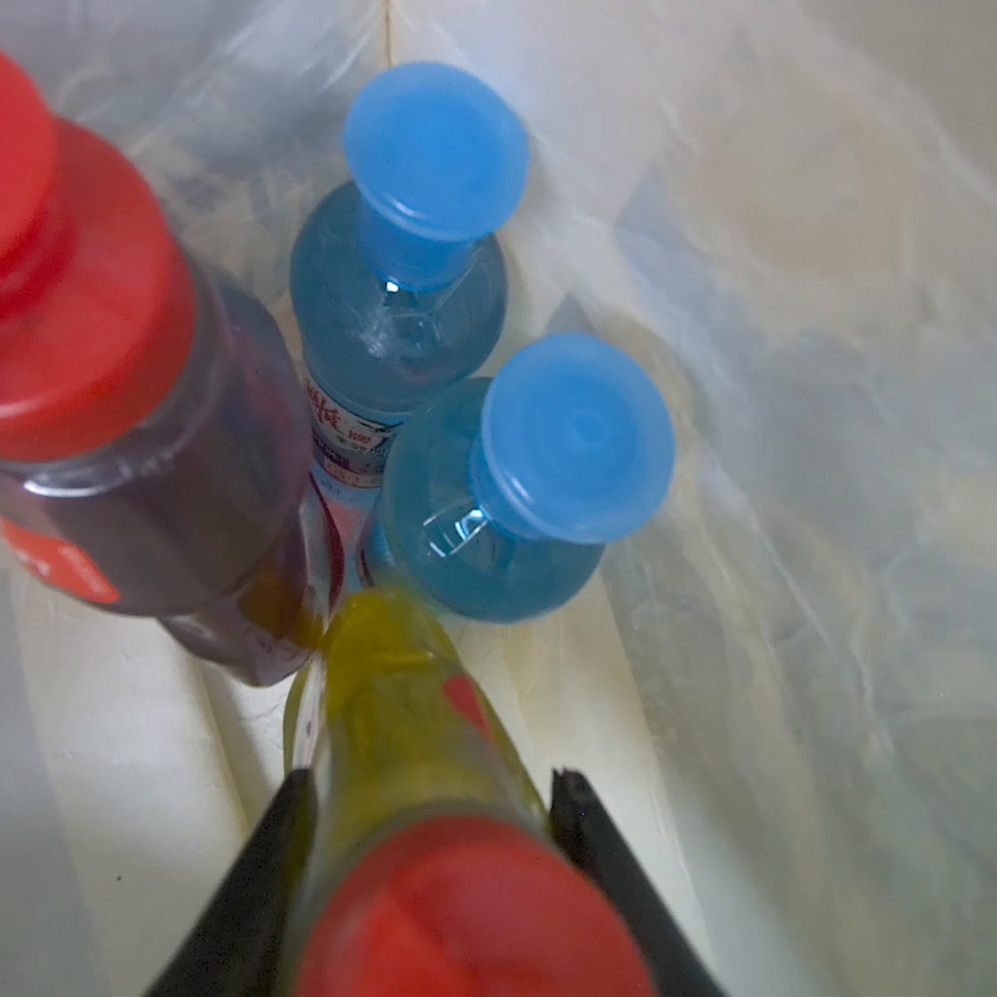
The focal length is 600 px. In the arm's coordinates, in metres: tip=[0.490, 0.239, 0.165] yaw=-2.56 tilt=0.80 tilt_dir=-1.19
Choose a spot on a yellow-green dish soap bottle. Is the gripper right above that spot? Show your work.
Yellow-green dish soap bottle: at (399, 697)
Going straight down, the gripper lands at: (452, 805)
Offset right in the image ≈ -0.010 m
Offset up in the image ≈ 0.015 m
Image right, in the arm's axes = (cos(yaw), sin(yaw)) = (cos(-2.56), sin(-2.56)) = (-0.836, -0.549)
Image up, in the arm's axes = (-sin(yaw), cos(yaw)) = (0.549, -0.836)
Move = offset right × image right + offset up × image up = -0.010 × (-0.836, -0.549) + 0.015 × (0.549, -0.836) = (0.017, -0.007) m
Target = tip + move = (0.490, 0.239) + (0.017, -0.007) = (0.507, 0.232) m
Length of the move = √(0.017² + (-0.007)²) = 0.018 m
Lined up (within 0.02 m)? 0.018 < 0.02, so yes
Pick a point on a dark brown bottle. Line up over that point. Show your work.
Dark brown bottle: at (146, 481)
Going straight down, the gripper lands at: (452, 805)
Offset right in the image ≈ -0.042 m
Offset up in the image ≈ 0.036 m
Image right, in the arm's axes = (cos(yaw), sin(yaw)) = (cos(-2.56), sin(-2.56)) = (-0.836, -0.549)
Image up, in the arm's axes = (-sin(yaw), cos(yaw)) = (0.549, -0.836)
Move = offset right × image right + offset up × image up = -0.042 × (-0.836, -0.549) + 0.036 × (0.549, -0.836) = (0.055, -0.007) m
Target = tip + move = (0.490, 0.239) + (0.055, -0.007) = (0.545, 0.232) m
Length of the move = √(0.055² + (-0.007)²) = 0.055 m
Lined up before moving (within 0.02 m)? 0.055 ≥ 0.02, so no
